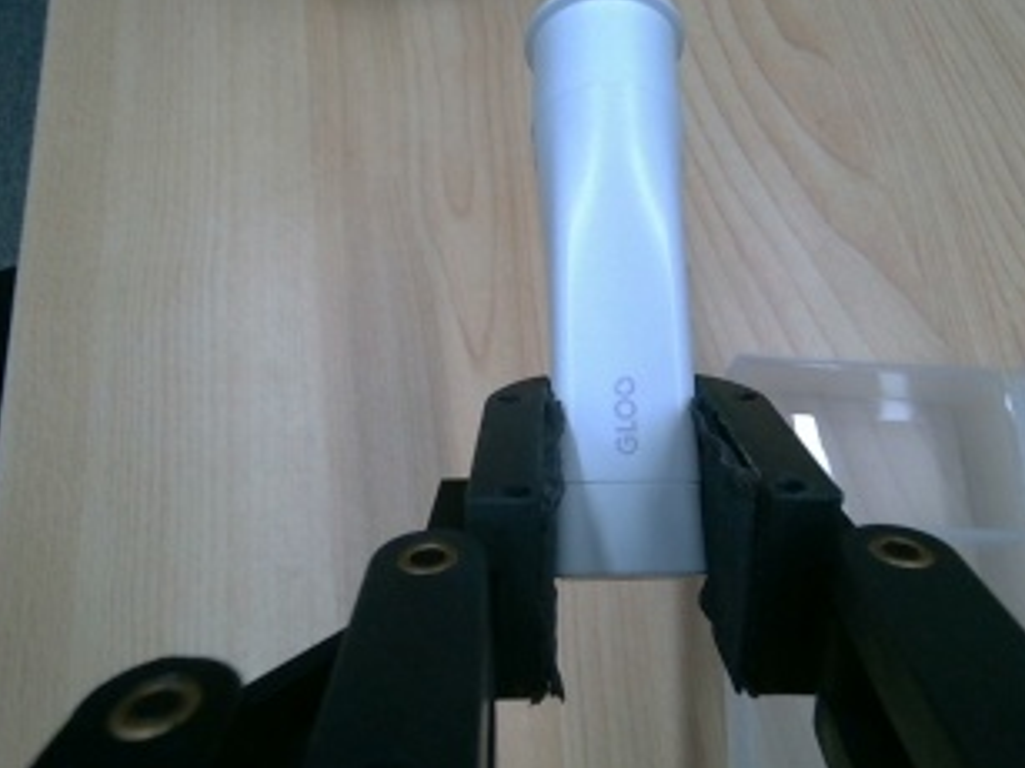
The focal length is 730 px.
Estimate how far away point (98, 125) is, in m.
0.222
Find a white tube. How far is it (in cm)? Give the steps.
Pixel: (605, 31)
Opposite edges: (552, 283), (685, 277)
Apparent span = √((685 - 552)² + (283 - 277)²) = 133 px
Actual span ≈ 1.9 cm
Distance from the camera = focal length · actual span / apparent span = 730 · 1.9 / 133 = 10.4 cm
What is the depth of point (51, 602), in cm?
17.1
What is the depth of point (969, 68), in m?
0.251
